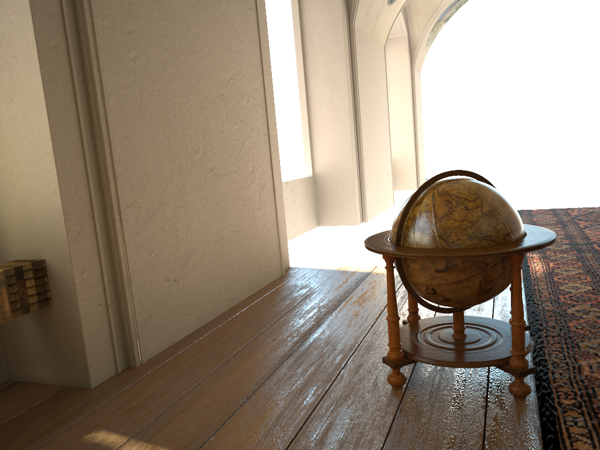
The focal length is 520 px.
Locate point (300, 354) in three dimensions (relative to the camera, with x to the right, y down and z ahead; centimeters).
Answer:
(0, 99, 432)

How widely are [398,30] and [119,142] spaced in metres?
15.4

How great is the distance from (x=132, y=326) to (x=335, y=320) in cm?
191

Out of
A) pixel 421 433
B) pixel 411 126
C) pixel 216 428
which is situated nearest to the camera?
pixel 421 433

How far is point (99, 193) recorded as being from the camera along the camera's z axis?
4147 mm

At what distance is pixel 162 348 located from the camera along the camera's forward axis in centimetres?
470

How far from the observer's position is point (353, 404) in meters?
3.41

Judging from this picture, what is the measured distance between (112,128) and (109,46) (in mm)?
651

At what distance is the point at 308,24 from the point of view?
10.8m

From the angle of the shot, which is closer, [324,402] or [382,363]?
[324,402]

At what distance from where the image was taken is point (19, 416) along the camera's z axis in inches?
144

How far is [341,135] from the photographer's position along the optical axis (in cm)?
1099

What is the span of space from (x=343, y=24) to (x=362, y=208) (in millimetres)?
3855

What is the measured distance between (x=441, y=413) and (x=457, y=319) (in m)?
0.77

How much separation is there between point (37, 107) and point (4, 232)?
41.2 inches

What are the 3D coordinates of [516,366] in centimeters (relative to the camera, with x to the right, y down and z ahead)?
(135, 82, 323)

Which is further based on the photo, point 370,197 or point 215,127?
point 370,197

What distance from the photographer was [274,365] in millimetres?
4148

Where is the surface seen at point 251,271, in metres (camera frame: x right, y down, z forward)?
(-0.59, 0.44, 6.36)

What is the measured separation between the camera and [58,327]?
4027 mm

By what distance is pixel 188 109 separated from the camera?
5173mm

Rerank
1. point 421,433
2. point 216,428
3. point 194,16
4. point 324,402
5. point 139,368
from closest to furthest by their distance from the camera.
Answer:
point 421,433, point 216,428, point 324,402, point 139,368, point 194,16

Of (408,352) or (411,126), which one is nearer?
(408,352)
